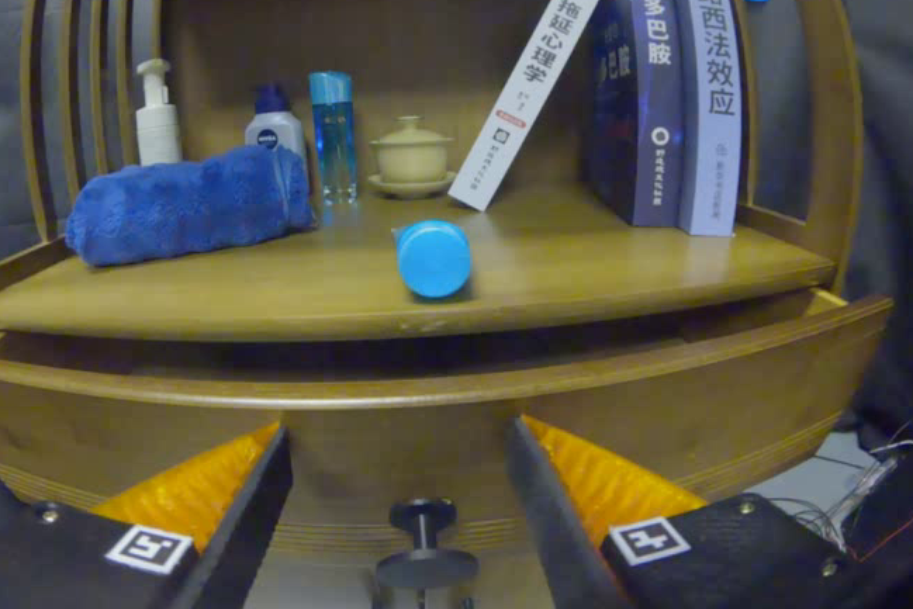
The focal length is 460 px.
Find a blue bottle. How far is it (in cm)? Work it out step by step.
Position in the image: (432, 259)
Edges: (397, 260), (470, 260)
Size in the image = 470 - 397 = 73 px
Physical size ≈ 3.0 cm
Depth = focal length * physical size / size in the image = 460 * 3.0 / 73 = 18.9 cm
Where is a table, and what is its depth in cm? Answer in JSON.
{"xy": [616, 273], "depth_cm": 21.4}
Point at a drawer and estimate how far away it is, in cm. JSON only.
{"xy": [405, 421], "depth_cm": 14.1}
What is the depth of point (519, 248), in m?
0.262
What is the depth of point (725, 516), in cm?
6.1
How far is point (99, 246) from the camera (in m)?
0.246
